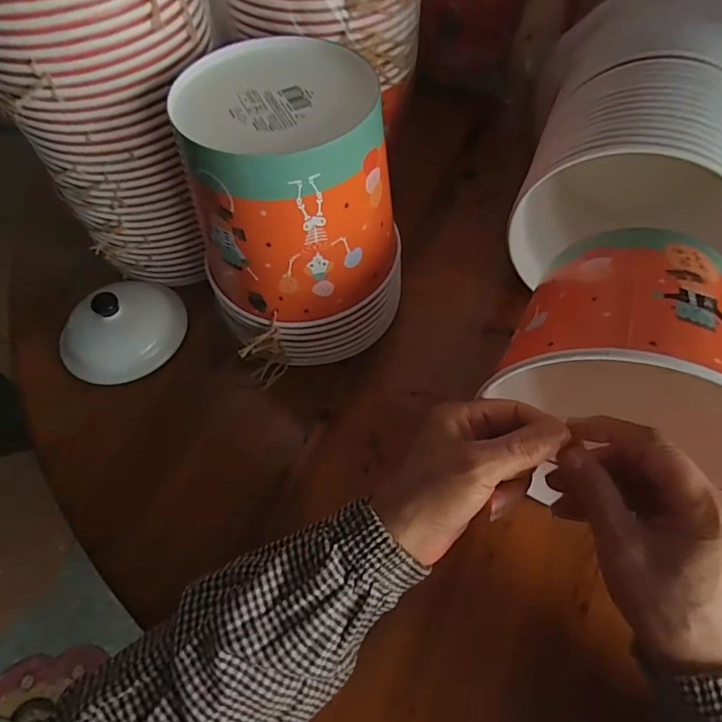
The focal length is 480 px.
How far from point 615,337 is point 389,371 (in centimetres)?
20.0

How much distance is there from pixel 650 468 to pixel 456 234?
1.058 feet

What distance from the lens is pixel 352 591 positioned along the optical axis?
25.1cm

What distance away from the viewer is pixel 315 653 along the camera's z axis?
245 millimetres

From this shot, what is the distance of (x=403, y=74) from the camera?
0.412 m

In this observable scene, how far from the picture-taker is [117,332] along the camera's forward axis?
1.354 ft

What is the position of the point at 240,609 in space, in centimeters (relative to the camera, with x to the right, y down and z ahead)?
(-6.1, 12.6, 24.6)

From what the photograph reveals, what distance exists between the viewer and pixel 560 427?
10.32 inches

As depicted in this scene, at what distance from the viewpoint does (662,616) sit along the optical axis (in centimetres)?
22.5

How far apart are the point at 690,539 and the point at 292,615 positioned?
193 millimetres

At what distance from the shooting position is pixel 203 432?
1.276ft

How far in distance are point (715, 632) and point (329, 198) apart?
0.295 metres

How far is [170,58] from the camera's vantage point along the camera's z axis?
1.070 ft

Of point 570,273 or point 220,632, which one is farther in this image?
point 570,273

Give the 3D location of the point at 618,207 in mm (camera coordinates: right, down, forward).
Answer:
(235, -140, 442)

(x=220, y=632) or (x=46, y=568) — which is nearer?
(x=220, y=632)

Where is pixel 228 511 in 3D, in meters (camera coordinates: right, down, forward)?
(-0.099, 0.113, 0.362)

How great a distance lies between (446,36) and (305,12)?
11.61 inches

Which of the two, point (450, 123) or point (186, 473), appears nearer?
point (186, 473)

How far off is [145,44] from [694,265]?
0.363 metres

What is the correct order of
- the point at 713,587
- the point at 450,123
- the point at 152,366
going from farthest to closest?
the point at 450,123 > the point at 152,366 > the point at 713,587

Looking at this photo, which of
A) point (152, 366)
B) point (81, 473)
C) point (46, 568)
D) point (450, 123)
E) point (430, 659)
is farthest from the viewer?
point (46, 568)

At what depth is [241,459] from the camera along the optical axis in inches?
15.00
